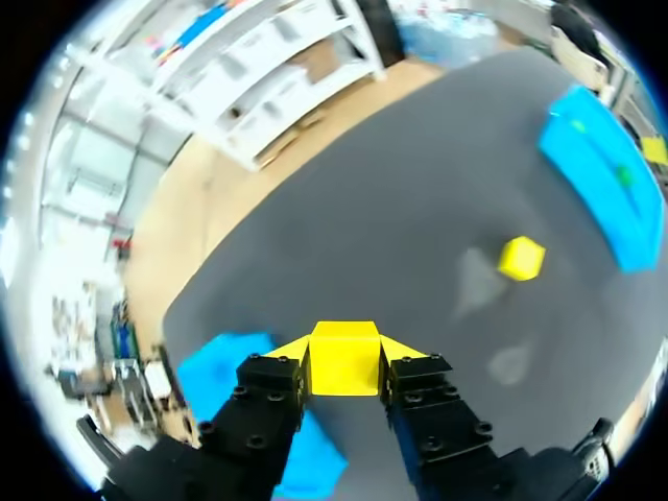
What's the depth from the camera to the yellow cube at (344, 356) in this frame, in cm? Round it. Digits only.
10
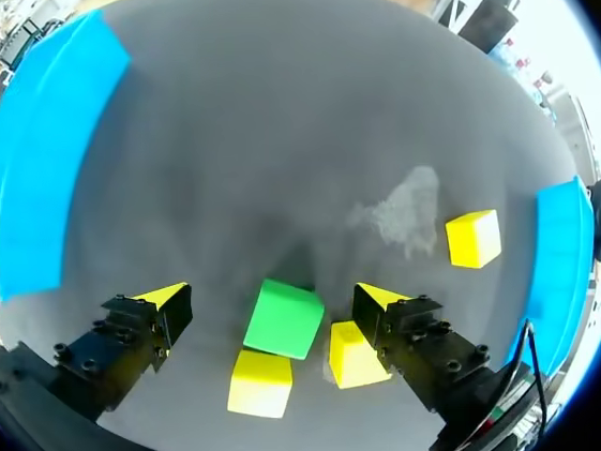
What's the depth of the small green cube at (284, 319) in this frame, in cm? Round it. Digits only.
9
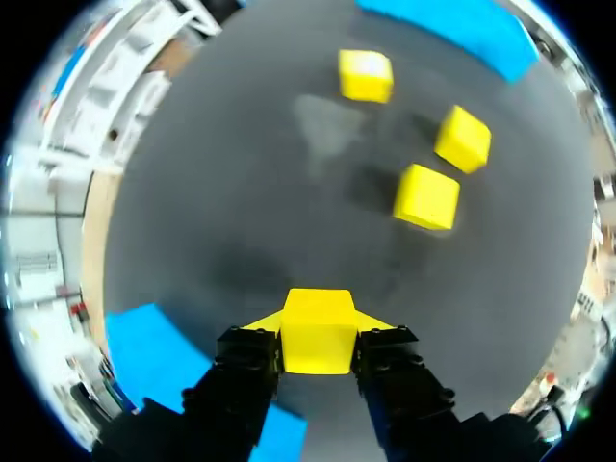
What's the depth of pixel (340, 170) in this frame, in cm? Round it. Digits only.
14
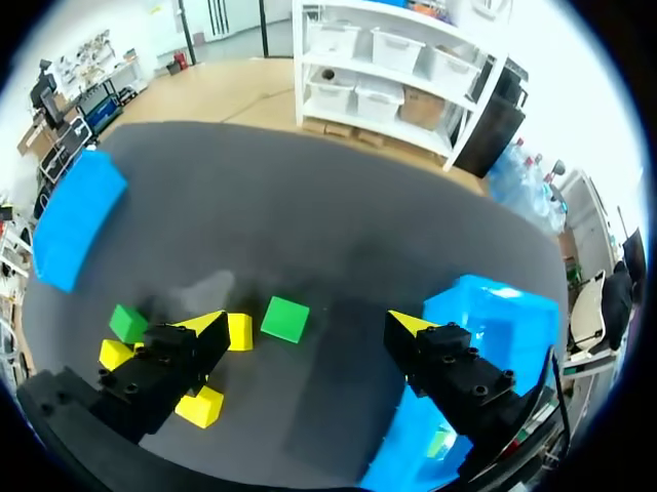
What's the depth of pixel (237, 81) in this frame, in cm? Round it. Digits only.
180
